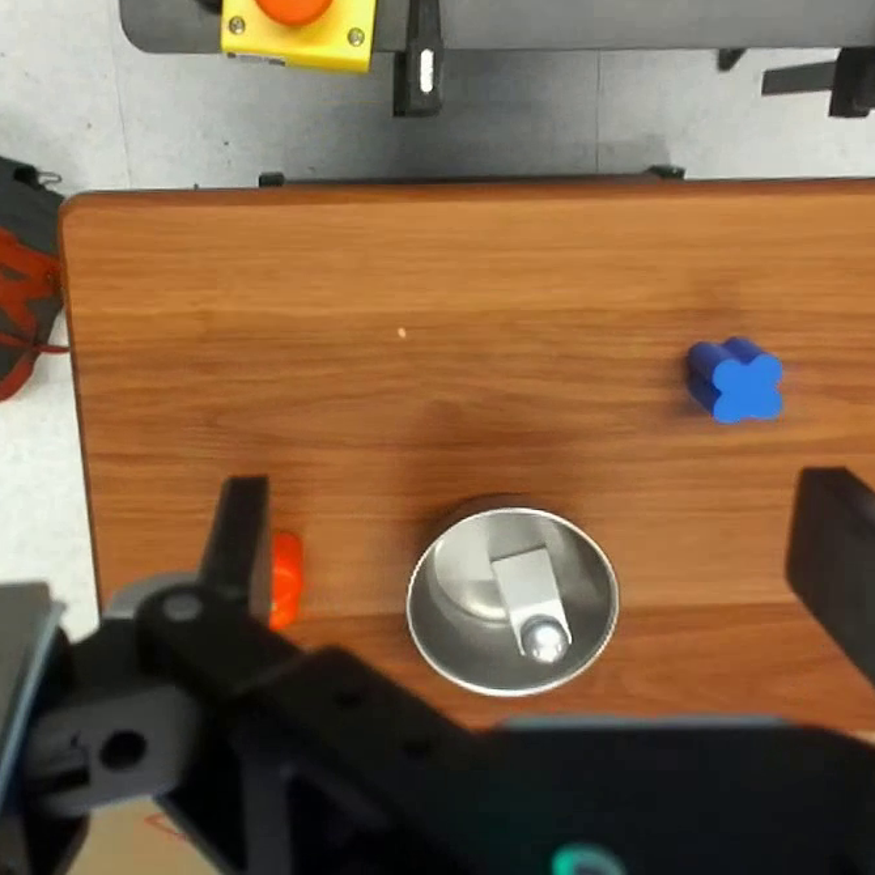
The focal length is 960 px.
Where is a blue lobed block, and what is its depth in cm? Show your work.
Position in the image: (743, 382)
Opposite edges: (686, 381), (780, 381)
Apparent size = 780 - 686 = 94 px
True size ~ 5.1 cm
Distance from the camera = focal length * true size / apparent size = 960 * 5.1 / 94 = 52.1 cm
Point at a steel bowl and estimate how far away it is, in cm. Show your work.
Position in the image: (453, 625)
Opposite edges: (407, 602), (617, 602)
Apparent size = 617 - 407 = 210 px
True size ~ 12.1 cm
Distance from the camera = focal length * true size / apparent size = 960 * 12.1 / 210 = 55.3 cm
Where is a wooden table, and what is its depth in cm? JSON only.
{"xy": [441, 393], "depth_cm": 55.8}
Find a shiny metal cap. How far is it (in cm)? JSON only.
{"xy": [532, 593], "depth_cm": 55.3}
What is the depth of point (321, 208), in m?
0.524
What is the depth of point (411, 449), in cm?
57.0
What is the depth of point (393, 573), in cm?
59.8
